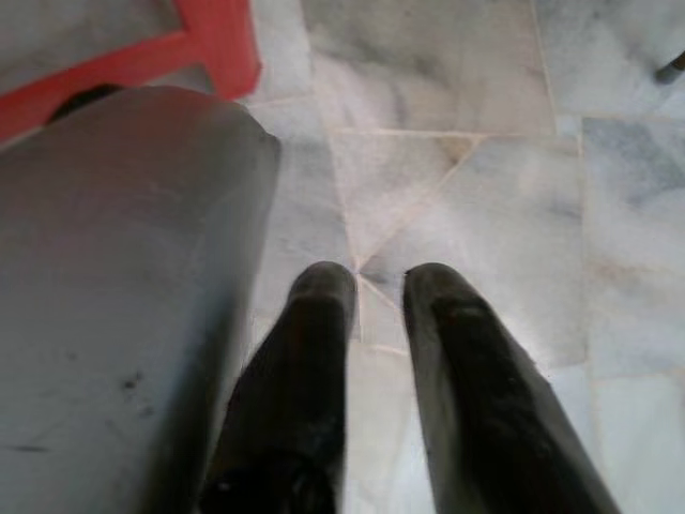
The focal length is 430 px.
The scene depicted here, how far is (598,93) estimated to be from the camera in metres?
0.600

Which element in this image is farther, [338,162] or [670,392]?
[670,392]

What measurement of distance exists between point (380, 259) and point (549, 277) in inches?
9.41

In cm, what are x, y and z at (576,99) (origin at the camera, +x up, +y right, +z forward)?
(21.0, 32.1, 59.1)

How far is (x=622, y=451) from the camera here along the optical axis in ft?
1.965

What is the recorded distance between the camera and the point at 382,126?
1.754 ft

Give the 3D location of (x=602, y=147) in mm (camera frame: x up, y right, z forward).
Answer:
(146, 362, 601)

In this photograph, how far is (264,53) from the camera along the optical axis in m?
0.500

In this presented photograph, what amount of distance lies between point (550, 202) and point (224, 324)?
58.8 centimetres

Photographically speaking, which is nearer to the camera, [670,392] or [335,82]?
[335,82]

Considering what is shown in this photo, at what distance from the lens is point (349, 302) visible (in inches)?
2.98

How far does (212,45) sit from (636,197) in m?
0.595

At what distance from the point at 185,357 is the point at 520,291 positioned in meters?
0.563

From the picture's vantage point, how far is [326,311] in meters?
0.068

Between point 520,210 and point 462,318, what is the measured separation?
1.814 feet

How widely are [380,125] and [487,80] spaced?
0.160 meters

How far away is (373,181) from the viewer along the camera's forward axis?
0.533 m

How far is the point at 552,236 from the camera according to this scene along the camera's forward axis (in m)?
0.584

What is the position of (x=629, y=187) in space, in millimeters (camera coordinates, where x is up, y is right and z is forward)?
(91, 408, 612)

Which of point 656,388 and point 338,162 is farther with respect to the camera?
point 656,388

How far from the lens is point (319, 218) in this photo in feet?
1.701
